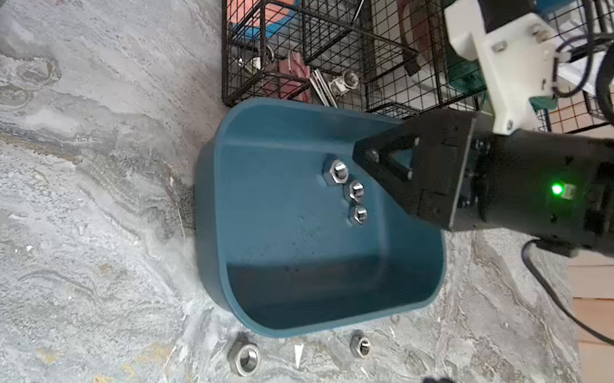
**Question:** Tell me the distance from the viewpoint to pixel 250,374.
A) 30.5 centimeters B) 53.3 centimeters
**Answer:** A)

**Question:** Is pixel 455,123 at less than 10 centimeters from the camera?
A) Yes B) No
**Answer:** B)

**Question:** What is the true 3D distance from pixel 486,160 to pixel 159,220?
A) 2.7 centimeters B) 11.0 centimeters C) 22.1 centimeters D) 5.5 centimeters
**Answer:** C)

